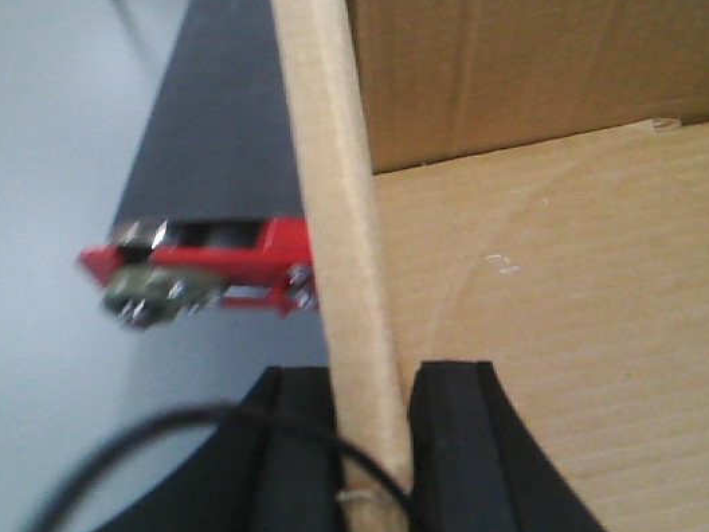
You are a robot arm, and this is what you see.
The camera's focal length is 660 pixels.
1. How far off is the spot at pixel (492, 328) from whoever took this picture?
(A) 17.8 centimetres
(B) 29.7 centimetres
(B) 29.7 centimetres
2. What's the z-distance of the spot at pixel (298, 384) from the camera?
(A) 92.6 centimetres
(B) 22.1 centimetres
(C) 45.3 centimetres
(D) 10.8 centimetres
(D) 10.8 centimetres
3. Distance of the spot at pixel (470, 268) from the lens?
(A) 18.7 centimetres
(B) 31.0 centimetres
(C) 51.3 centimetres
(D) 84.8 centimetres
(B) 31.0 centimetres
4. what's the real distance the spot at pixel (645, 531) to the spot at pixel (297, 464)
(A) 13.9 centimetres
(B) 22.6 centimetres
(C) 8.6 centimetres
(B) 22.6 centimetres
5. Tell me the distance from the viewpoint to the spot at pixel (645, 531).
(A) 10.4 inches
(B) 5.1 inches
(A) 10.4 inches
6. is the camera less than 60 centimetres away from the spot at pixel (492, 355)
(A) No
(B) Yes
(B) Yes
